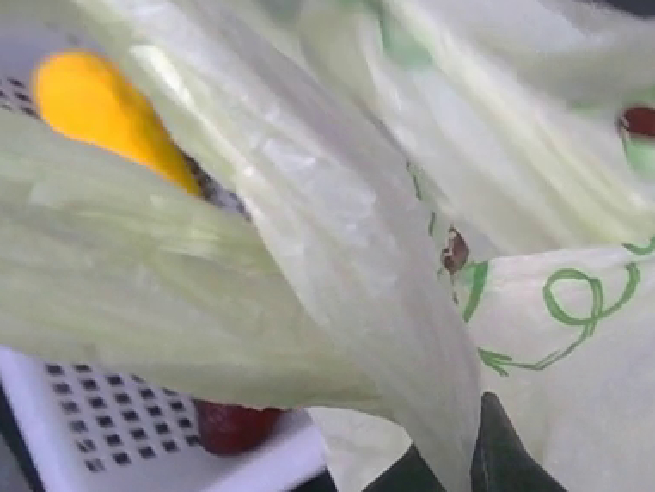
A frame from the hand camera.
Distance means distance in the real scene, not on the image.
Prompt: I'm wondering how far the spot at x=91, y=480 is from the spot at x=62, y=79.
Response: approx 0.220 metres

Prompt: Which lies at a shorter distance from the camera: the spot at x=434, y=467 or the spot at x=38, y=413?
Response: The spot at x=434, y=467, it seems.

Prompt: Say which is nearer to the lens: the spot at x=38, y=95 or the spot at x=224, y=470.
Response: Looks like the spot at x=224, y=470.

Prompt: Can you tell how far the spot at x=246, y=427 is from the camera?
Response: Somewhere near 0.390 metres.

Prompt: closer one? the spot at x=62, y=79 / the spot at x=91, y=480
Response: The closer one is the spot at x=91, y=480.

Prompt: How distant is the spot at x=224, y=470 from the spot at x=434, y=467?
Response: Close to 0.308 metres.

